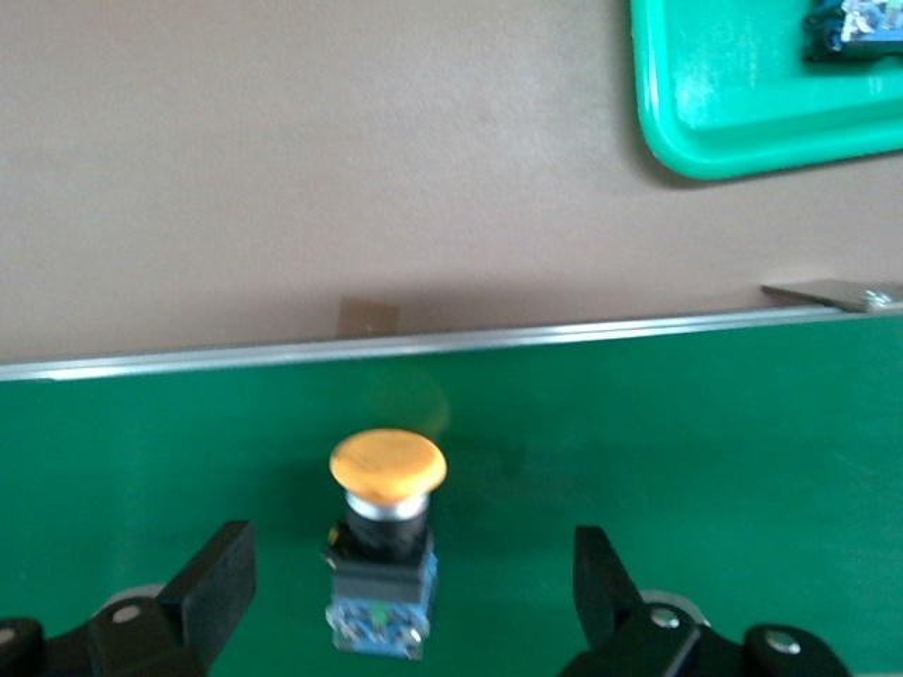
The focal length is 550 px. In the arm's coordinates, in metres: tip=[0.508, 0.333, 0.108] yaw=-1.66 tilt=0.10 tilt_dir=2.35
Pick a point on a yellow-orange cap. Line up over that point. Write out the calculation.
Yellow-orange cap: pixel (387, 466)
Where the gripper would land: (424, 514)
Offset right in the picture ≈ -0.011 m
Offset up in the picture ≈ 0.016 m
Picture right, in the arm's axes = (cos(yaw), sin(yaw)) = (cos(-1.66), sin(-1.66)) = (-0.089, -0.996)
Picture up, in the arm's axes = (-sin(yaw), cos(yaw)) = (0.996, -0.089)
Move = offset right · picture right + offset up · picture up = -0.011 · (-0.089, -0.996) + 0.016 · (0.996, -0.089) = (0.017, 0.010) m
New position = tip + move = (0.508, 0.333) + (0.017, 0.010) = (0.525, 0.343) m
Length of the move = √(0.017² + 0.010²) = 0.01972 m
Lined up already (within 0.02 m)? 0.01972 < 0.02, so yes
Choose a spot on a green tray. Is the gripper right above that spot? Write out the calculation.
Green tray: pixel (731, 102)
Where the gripper would land: (424, 514)
Offset right in the picture ≈ 0.128 m
Offset up in the picture ≈ 0.146 m
Picture right, in the arm's axes = (cos(yaw), sin(yaw)) = (cos(-1.66), sin(-1.66)) = (-0.089, -0.996)
Picture up, in the arm's axes = (-sin(yaw), cos(yaw)) = (0.996, -0.089)
Move = offset right · picture right + offset up · picture up = 0.128 · (-0.089, -0.996) + 0.146 · (0.996, -0.089) = (0.134, -0.140) m
New position = tip + move = (0.508, 0.333) + (0.134, -0.140) = (0.642, 0.193) m
Length of the move = √(0.134² + (-0.140)²) = 0.194 m
Lined up (within 0.02 m)? 0.194 ≥ 0.02, so no
